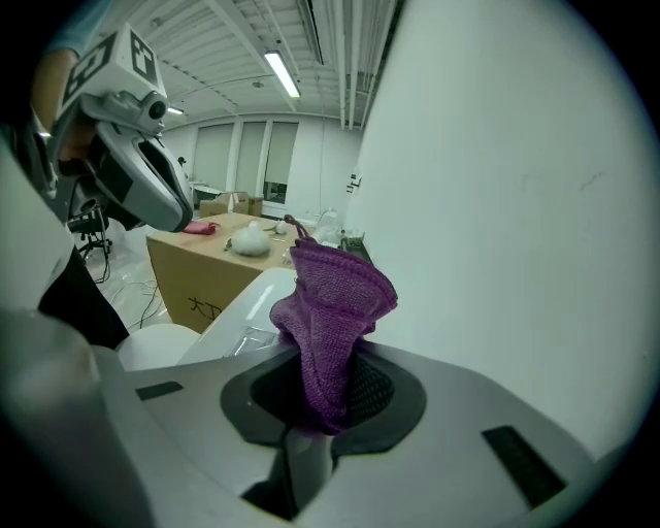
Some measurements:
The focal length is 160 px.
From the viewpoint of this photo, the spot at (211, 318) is 461 mm away.
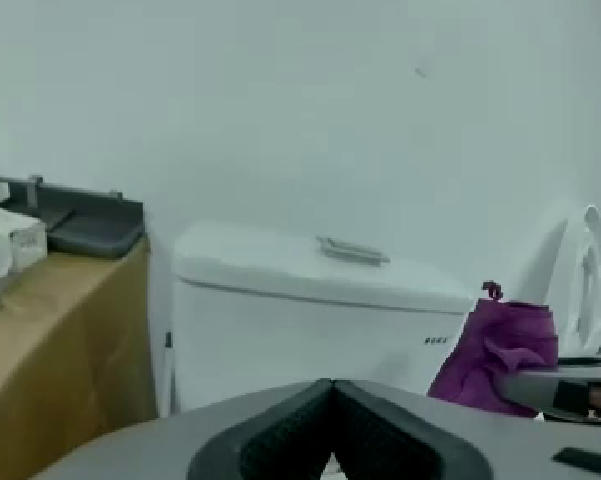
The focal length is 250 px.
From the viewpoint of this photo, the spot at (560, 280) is 549 mm away.
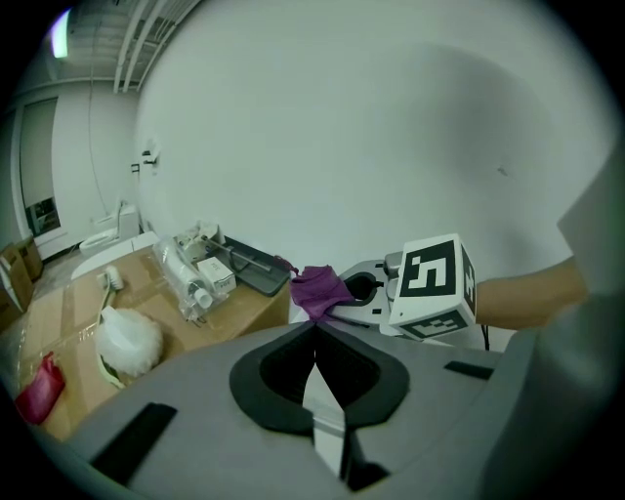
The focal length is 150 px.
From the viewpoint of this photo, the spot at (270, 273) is 419 mm away.
